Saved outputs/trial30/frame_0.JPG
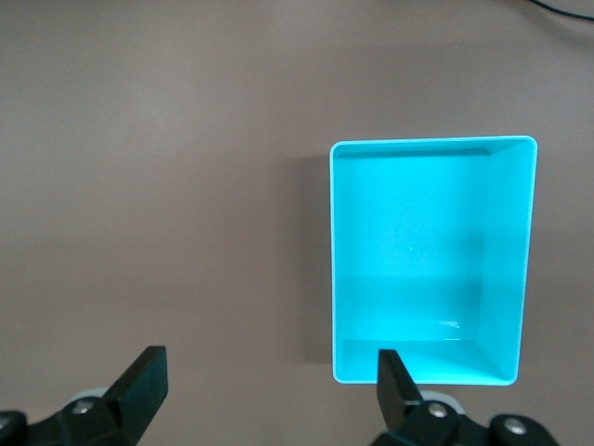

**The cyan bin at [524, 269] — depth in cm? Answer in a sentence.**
I'd say 44.8 cm.

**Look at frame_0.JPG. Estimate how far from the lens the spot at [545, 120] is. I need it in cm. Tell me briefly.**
50.4 cm.

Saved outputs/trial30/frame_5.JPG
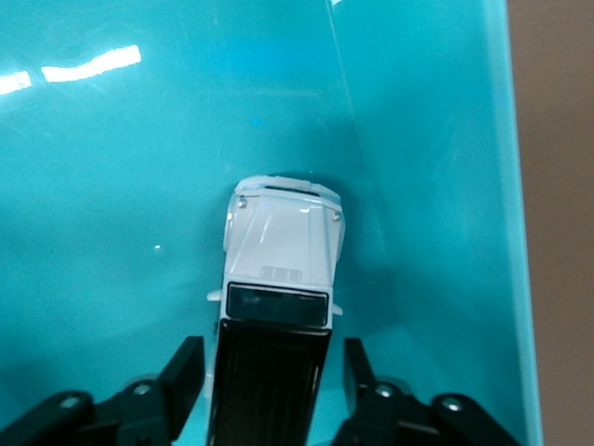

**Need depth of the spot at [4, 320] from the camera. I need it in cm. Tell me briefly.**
18.6 cm from the camera.

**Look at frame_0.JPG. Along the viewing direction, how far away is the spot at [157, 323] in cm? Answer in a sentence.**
It's about 60.3 cm away.

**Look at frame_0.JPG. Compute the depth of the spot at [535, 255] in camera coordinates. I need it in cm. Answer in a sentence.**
The depth is 53.6 cm.

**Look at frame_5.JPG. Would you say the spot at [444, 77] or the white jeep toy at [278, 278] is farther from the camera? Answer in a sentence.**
It's the white jeep toy at [278, 278].

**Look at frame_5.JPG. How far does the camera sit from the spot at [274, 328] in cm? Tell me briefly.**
13.8 cm.

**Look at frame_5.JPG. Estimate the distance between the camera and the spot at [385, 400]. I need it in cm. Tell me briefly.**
Estimated at 10.8 cm.

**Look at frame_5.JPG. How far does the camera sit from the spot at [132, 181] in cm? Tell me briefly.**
17.1 cm.

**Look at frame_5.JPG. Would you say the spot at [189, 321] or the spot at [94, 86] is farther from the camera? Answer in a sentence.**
The spot at [189, 321] is further away.

